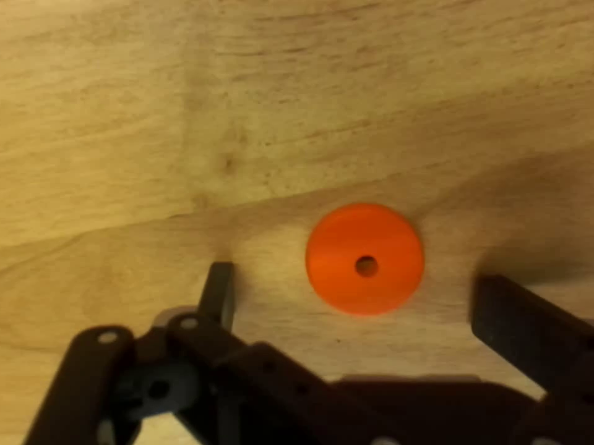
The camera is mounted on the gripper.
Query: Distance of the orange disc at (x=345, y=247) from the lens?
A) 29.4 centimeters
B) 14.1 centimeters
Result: B
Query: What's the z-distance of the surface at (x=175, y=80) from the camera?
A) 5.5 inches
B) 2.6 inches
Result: A
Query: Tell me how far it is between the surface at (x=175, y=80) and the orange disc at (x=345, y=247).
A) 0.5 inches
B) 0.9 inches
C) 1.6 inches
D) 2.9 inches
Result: D
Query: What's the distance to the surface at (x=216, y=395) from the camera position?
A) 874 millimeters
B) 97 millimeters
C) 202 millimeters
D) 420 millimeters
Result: B
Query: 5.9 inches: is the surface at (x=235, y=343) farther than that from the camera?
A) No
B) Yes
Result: A
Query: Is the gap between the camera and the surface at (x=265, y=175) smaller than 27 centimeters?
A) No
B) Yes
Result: B
